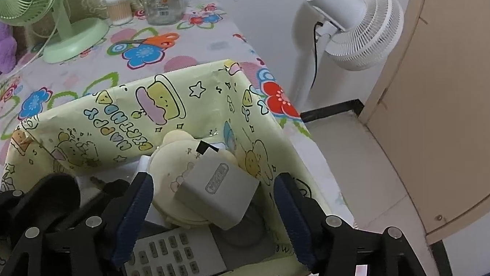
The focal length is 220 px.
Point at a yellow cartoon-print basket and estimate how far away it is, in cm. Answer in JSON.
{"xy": [106, 128], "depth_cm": 17.0}
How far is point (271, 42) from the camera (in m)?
0.703
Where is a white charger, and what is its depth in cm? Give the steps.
Location: (217, 189)
Edges: (188, 171), (247, 208)
Span in pixels = sqrt((247 - 188)**2 + (208 - 171)**2) = 70 px
Real span ~ 4.5 cm
Depth = focal length * real span / span in pixels = 220 * 4.5 / 70 = 14.1 cm
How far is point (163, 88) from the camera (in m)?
0.165
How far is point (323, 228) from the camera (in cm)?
6.9
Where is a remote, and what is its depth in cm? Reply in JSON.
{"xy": [179, 257], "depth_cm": 13.8}
